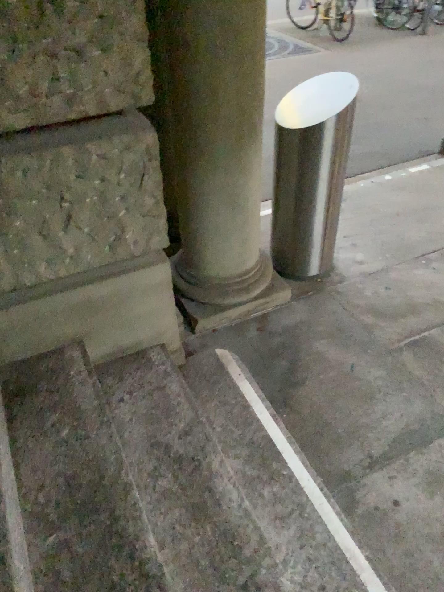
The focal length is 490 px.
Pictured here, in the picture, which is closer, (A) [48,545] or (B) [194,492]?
(A) [48,545]

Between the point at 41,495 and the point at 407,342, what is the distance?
1.81m

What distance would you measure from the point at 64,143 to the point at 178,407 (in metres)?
0.99

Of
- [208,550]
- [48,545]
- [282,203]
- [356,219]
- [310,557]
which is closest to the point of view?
[48,545]

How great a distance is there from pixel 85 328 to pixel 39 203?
0.55 metres

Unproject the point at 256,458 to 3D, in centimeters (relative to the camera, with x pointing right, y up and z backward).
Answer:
(13, -63, -182)

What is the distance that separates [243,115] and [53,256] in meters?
1.00

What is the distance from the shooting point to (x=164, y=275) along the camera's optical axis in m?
1.87

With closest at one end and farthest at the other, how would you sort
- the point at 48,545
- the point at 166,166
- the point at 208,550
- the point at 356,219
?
the point at 48,545
the point at 208,550
the point at 166,166
the point at 356,219

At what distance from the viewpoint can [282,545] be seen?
150cm

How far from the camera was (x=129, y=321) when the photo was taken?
1908 mm

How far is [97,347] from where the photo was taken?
190 centimetres

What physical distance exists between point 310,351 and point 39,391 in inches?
51.2

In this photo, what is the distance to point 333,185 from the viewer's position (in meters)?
2.54

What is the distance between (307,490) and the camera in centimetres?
171

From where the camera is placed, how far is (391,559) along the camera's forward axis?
5.44ft

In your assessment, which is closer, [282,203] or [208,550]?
[208,550]

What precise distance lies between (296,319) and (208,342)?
0.50 metres

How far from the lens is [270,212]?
262cm

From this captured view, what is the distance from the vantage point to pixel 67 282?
1.70 meters

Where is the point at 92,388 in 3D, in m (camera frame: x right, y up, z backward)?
(-0.45, -0.35, -1.71)

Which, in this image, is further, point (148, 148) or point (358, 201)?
point (358, 201)

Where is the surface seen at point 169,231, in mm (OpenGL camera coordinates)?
(-259, 290, -2430)
